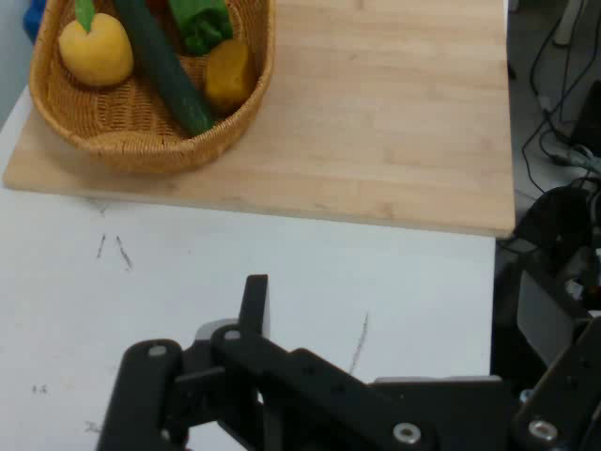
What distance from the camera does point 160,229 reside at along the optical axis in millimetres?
619

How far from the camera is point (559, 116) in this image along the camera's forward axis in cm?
167.8

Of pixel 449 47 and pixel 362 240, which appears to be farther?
pixel 449 47

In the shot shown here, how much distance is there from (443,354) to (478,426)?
46.3cm

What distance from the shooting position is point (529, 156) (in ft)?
5.306

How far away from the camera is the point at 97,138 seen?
0.535 metres

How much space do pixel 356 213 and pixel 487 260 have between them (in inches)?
5.71

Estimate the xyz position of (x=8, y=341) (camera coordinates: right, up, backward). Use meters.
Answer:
(-0.286, -0.114, -0.561)

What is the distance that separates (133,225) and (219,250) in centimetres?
10.0

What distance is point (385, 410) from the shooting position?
0.101 m

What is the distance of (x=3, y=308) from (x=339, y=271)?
1.124 ft

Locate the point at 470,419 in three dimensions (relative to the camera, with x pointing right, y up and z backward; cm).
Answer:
(3.2, -3.7, -10.8)

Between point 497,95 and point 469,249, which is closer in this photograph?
point 469,249

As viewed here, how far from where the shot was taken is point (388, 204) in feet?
2.037

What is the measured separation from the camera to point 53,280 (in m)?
0.593

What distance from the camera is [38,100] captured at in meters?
0.598

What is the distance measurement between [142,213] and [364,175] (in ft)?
0.823

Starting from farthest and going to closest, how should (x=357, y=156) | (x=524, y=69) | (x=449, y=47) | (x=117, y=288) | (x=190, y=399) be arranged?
(x=524, y=69)
(x=449, y=47)
(x=357, y=156)
(x=117, y=288)
(x=190, y=399)

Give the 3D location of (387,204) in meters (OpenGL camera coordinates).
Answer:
(0.094, 0.022, -0.621)

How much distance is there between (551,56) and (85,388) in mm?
1736

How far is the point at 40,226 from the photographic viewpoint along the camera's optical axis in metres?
0.624

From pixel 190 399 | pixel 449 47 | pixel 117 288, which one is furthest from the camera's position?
pixel 449 47

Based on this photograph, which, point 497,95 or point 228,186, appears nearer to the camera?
point 228,186
